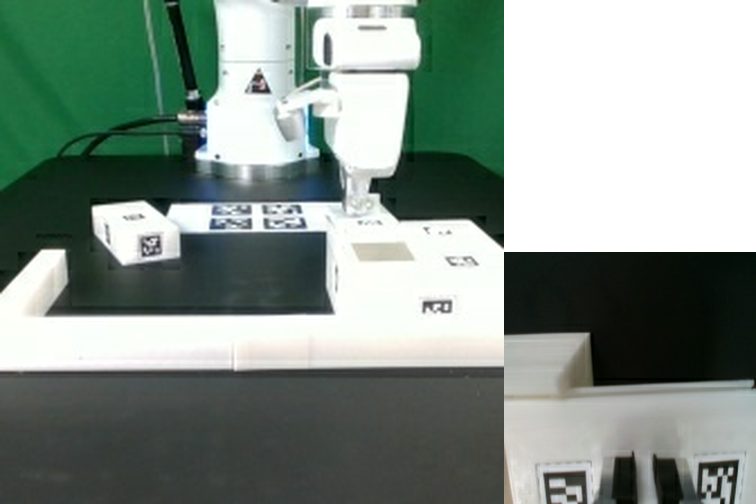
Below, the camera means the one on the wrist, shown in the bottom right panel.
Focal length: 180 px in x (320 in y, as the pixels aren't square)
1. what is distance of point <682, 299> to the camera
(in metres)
0.123
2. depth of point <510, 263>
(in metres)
0.123
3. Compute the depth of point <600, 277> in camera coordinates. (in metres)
0.122
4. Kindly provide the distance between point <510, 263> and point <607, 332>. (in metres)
0.071
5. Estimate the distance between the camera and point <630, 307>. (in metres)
0.125
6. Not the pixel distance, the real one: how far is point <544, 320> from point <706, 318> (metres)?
0.116
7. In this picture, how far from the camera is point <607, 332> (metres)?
0.129
